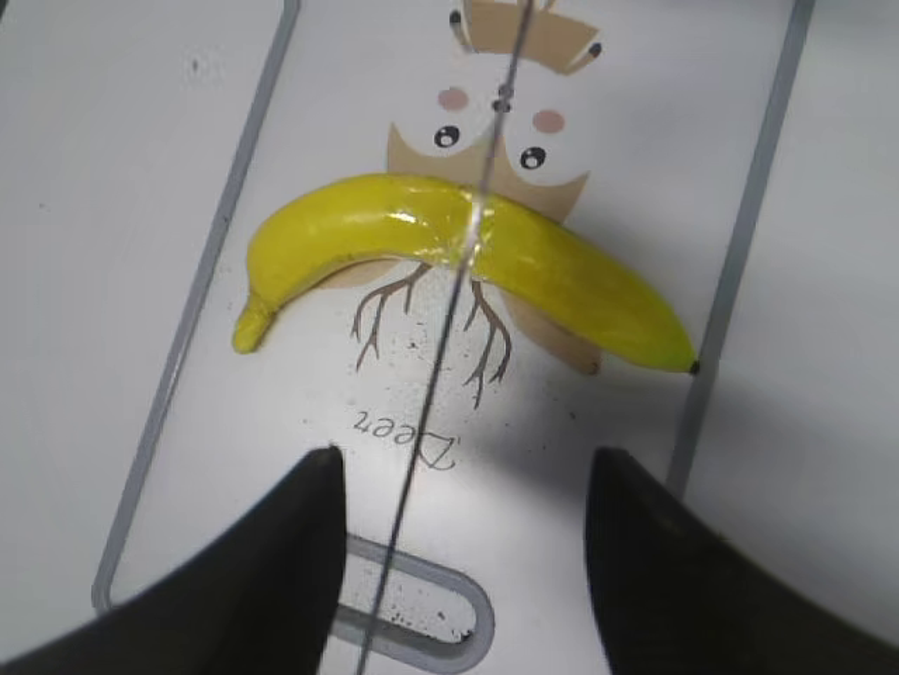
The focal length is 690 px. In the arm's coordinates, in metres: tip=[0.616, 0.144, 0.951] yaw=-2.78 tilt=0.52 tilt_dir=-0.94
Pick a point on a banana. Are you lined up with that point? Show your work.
Banana: at (375, 217)
Spot straight below the gripper: (518, 452)
Gap right in the image ~ -0.052 m
Gap up in the image ~ 0.088 m
Image right, in the arm's axes = (cos(yaw), sin(yaw)) = (cos(-2.78), sin(-2.78)) = (-0.935, -0.354)
Image up, in the arm's axes = (-sin(yaw), cos(yaw)) = (0.354, -0.935)
Move = gap right * image right + gap up * image up = -0.052 * (-0.935, -0.354) + 0.088 * (0.354, -0.935) = (0.080, -0.064) m
Target = tip + move = (0.616, 0.144) + (0.080, -0.064) = (0.696, 0.080) m
Length of the move = sqrt(0.080**2 + (-0.064)**2) = 0.102 m
Lined up (within 0.02 m)? 0.102 >= 0.02, so no
